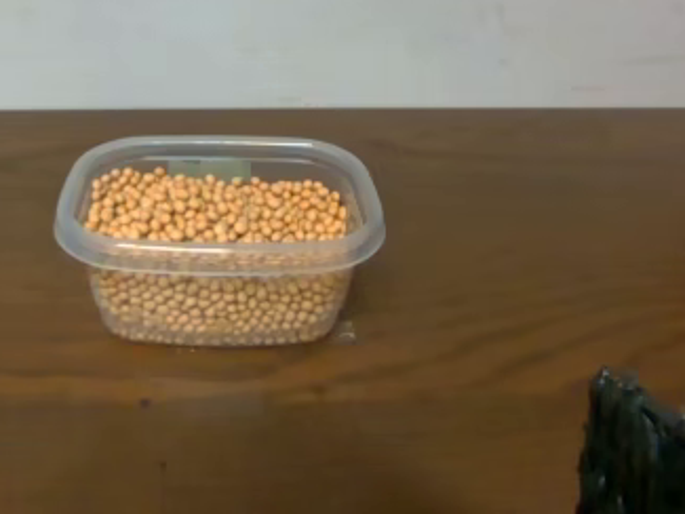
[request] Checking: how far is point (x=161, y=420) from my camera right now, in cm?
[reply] Roughly 30 centimeters.
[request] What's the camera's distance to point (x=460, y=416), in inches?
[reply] Roughly 13 inches.
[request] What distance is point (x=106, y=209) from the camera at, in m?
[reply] Roughly 0.33 meters.
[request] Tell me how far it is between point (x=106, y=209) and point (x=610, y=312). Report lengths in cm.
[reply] Roughly 28 centimeters.
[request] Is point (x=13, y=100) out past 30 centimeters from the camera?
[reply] Yes.
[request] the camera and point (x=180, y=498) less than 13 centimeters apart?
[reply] No.
